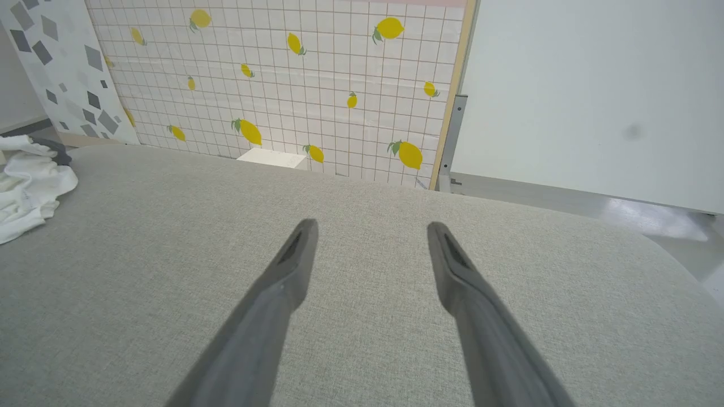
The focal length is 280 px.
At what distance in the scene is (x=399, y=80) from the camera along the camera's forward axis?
2.657 ft

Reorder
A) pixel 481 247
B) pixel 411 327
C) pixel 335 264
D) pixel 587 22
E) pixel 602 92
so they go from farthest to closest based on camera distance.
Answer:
pixel 602 92, pixel 587 22, pixel 481 247, pixel 335 264, pixel 411 327

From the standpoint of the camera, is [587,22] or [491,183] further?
[491,183]

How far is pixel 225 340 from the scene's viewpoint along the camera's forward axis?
2.42 inches

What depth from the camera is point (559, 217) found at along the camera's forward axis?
16.03 inches

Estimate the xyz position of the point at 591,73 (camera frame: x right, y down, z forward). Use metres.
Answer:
(0.708, -0.397, 0.835)

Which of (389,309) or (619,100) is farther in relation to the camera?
(619,100)

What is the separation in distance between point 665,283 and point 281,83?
3.221 ft

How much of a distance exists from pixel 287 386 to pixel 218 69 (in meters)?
1.033

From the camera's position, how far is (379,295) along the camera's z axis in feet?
0.836

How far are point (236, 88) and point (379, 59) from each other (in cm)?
50.7

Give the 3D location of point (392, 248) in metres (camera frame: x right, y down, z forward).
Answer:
(0.034, 0.051, 0.309)

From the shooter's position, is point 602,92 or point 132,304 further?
point 602,92

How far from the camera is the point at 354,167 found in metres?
1.003

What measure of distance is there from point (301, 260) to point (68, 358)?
0.828 ft

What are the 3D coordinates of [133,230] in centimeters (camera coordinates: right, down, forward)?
(-26.5, 3.3, 31.7)

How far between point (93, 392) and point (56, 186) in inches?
12.53

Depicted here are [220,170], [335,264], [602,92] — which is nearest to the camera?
[335,264]

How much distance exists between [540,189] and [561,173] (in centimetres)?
9.1

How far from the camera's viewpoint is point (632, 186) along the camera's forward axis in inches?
38.40

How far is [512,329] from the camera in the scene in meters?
0.064

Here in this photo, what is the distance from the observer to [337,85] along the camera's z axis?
0.861 metres

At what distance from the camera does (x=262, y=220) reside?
341 millimetres
